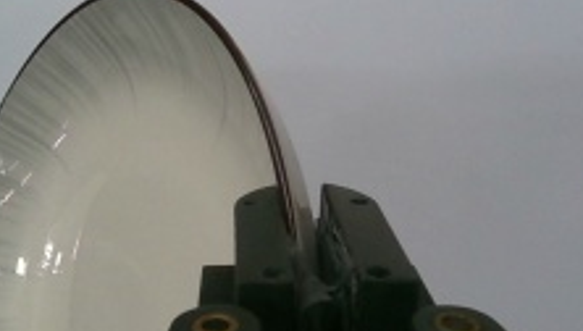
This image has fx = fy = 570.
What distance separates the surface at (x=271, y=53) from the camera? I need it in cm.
33.7 cm

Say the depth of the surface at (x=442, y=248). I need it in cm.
22.4 cm

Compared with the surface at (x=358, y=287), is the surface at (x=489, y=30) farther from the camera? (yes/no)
yes

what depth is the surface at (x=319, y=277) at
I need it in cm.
9.2 cm

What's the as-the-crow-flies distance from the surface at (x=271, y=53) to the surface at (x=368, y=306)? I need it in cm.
27.6 cm

